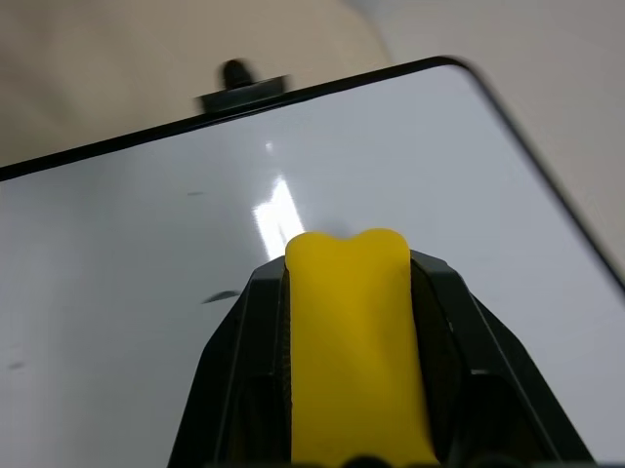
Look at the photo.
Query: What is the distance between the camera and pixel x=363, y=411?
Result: about 2.8 inches
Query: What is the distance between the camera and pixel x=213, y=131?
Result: about 5.0 inches
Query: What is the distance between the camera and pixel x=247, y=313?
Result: about 2.9 inches
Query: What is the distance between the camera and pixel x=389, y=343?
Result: about 3.1 inches
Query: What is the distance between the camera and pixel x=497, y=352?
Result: about 2.5 inches
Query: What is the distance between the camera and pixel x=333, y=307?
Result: about 3.3 inches
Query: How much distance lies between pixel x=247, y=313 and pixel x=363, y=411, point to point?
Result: about 1.1 inches
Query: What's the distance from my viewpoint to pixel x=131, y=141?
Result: about 4.9 inches
